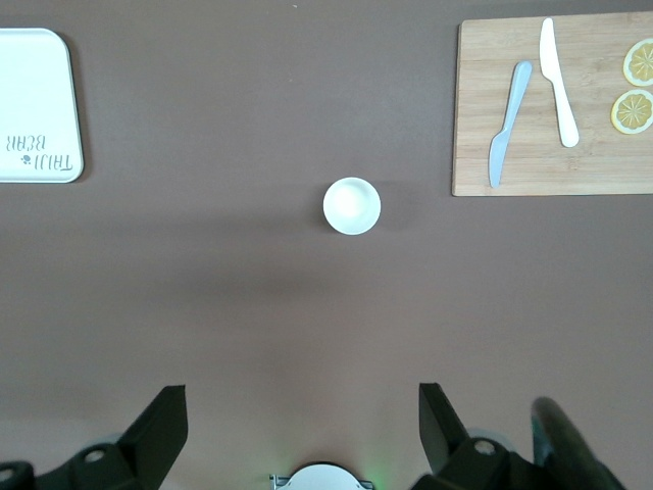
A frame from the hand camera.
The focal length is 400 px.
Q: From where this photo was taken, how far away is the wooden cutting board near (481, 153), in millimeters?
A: 574
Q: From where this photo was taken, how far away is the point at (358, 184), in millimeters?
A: 553
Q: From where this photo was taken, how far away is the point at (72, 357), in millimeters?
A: 699
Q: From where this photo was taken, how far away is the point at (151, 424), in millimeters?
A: 120
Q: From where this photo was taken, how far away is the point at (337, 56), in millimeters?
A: 566
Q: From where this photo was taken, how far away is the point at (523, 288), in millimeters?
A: 624
